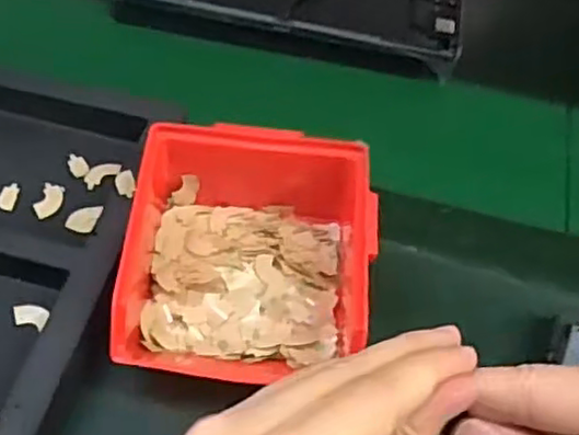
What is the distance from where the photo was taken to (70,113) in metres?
0.523

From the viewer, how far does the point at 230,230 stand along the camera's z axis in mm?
430

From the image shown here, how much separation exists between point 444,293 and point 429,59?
185 mm

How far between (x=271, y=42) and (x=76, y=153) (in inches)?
7.26

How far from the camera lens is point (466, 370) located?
9.30 inches

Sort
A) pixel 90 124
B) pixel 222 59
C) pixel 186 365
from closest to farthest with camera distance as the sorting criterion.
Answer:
1. pixel 186 365
2. pixel 90 124
3. pixel 222 59

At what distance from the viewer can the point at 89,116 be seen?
53.2 cm

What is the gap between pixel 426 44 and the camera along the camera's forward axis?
0.546 meters

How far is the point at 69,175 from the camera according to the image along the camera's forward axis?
1.434ft

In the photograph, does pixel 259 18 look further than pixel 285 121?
No

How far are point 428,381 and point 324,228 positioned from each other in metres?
0.226

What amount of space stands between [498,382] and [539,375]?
0.013 metres

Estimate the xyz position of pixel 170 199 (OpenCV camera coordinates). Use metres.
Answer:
(-0.071, -0.010, 0.434)

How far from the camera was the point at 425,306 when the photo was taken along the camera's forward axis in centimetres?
44.0

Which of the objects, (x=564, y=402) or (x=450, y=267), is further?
(x=450, y=267)

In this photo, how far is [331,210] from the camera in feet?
1.458

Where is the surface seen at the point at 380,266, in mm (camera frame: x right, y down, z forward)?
(55, 30, 447)

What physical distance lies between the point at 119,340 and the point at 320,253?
131 millimetres

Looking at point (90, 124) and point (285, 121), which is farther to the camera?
point (285, 121)

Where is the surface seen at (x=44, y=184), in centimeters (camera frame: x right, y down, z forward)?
(-14.5, -2.0, 43.1)

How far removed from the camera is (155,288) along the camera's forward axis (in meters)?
0.401

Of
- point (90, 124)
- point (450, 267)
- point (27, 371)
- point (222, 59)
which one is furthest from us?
point (222, 59)

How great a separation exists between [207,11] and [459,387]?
39.5 cm
